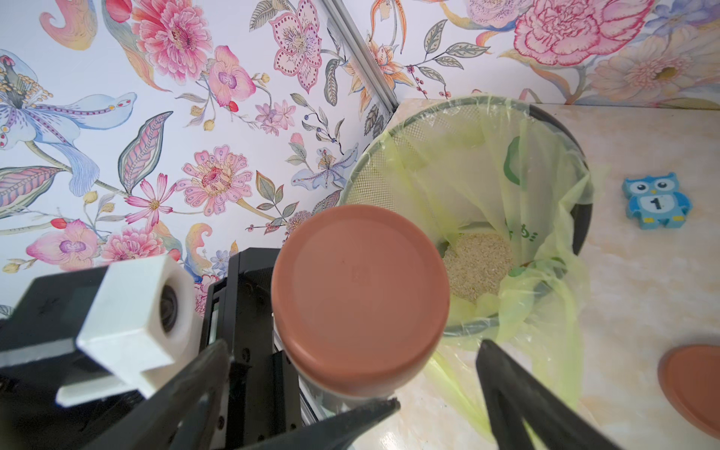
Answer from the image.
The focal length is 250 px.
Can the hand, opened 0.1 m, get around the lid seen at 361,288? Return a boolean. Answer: True
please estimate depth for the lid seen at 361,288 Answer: 10.6 cm.
